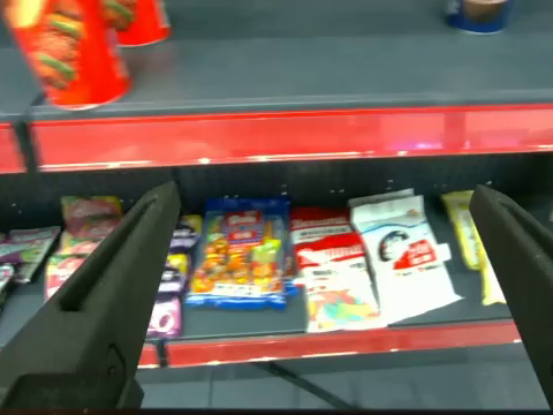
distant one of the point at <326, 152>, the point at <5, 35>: the point at <5, 35>
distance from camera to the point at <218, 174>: 0.74 m
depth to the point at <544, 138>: 0.31 m
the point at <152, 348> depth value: 0.60 m
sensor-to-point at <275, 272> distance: 0.65 m
